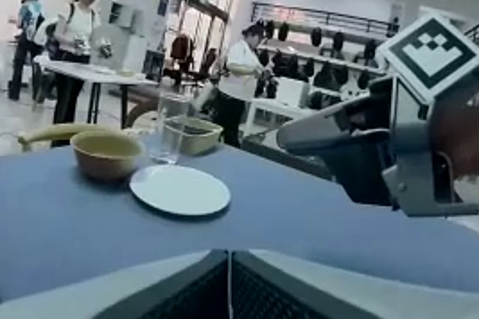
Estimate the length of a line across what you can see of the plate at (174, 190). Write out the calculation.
Real span ≈ 14.9 cm
Edge pixels: (131, 183), (228, 199)
Apparent span = √((228 − 131)² + (199 − 183)²) = 98 px
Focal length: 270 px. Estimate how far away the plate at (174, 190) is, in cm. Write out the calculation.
Depth = focal length × real span ÷ apparent span = 270 × 14.9 ÷ 98 = 41.1 cm
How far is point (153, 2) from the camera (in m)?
5.393
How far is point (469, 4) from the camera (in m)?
2.905
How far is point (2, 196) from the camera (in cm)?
27.5
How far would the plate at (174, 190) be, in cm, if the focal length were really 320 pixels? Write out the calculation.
Depth = focal length × real span ÷ apparent span = 320 × 14.9 ÷ 98 = 48.7 cm
